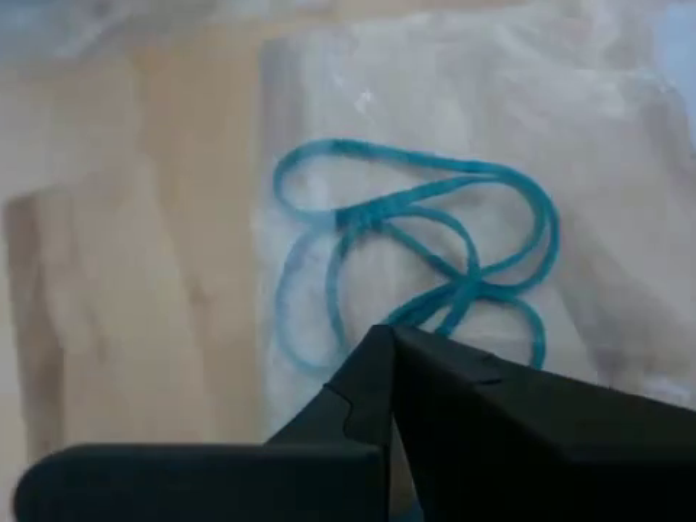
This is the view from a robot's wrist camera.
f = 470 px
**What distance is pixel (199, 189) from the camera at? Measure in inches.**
5

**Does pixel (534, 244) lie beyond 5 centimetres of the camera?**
yes

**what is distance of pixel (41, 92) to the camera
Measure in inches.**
6

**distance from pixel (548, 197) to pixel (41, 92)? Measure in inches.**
6

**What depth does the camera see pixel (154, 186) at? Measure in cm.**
13

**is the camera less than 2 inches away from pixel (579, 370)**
no

